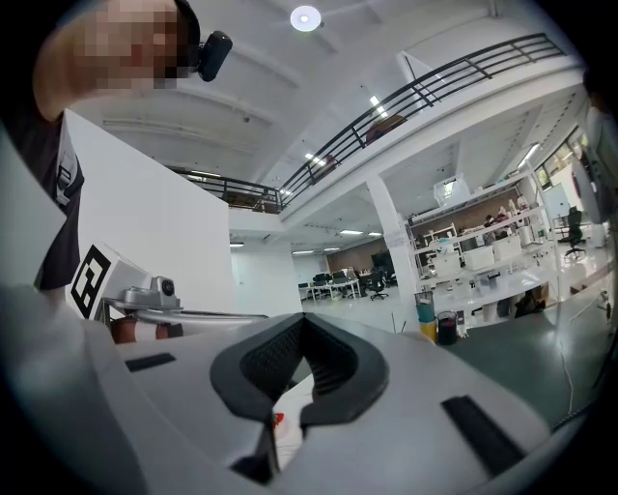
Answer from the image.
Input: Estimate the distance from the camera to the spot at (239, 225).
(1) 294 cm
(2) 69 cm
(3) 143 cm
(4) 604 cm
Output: 1
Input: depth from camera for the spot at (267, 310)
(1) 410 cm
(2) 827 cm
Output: 1
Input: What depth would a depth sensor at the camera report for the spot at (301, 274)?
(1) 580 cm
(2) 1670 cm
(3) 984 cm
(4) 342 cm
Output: 1
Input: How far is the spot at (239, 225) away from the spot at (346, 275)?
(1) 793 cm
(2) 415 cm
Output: 2
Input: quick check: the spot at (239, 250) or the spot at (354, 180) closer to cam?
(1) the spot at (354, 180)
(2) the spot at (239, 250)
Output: 1
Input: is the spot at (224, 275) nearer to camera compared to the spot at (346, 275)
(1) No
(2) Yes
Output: 2
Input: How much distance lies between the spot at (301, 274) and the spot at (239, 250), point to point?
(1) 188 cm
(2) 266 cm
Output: 2
